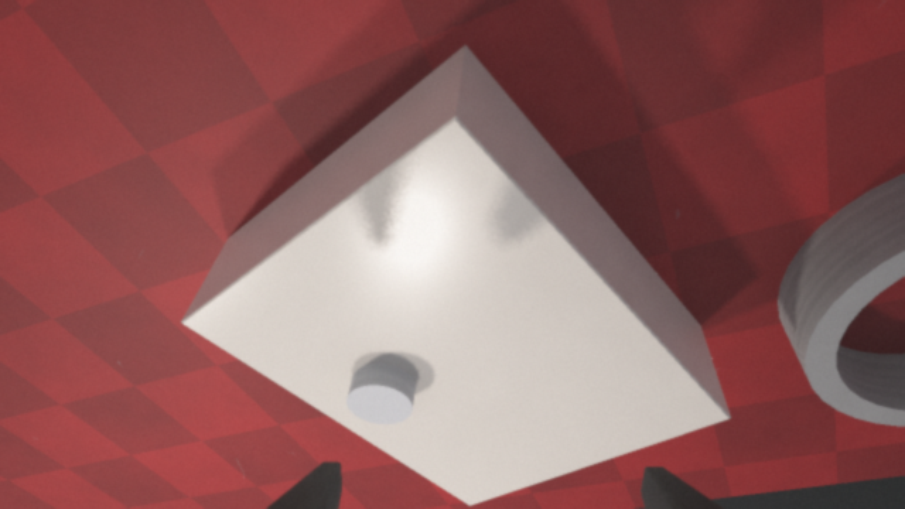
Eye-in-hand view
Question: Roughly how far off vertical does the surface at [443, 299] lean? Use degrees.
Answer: Approx. 90°.

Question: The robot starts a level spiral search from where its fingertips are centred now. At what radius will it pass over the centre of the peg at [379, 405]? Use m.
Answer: Approx. 0.040 metres.

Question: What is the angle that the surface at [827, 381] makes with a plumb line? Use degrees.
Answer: Approx. 90°.

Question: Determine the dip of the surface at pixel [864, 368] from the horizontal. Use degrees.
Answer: Approx. 90°.

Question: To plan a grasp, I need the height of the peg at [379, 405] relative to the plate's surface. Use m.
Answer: Approx. 0.008 metres.

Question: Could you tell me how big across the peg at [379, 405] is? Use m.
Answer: Approx. 0.020 metres.

